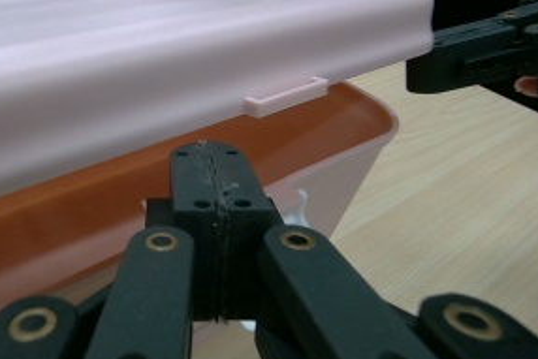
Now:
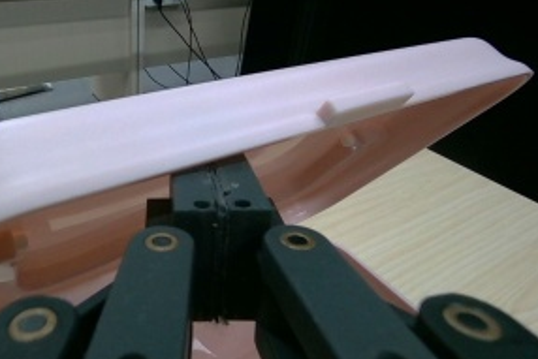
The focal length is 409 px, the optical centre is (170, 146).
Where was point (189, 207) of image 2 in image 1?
on the gripper
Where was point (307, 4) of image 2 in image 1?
out of view
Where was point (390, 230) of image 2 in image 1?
hidden
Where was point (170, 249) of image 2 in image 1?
on the gripper
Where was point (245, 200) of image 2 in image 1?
on the gripper
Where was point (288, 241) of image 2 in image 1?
on the gripper
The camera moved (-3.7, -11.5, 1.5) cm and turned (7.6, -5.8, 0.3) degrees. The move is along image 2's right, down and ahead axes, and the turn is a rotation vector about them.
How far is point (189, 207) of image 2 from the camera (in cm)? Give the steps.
In image 1: it moves with the camera, so can't triangulate
Estimated depth ≈ 7.9 cm
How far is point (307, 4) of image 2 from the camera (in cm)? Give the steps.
In image 1: out of view, so can't triangulate
Estimated depth ≈ 131.9 cm
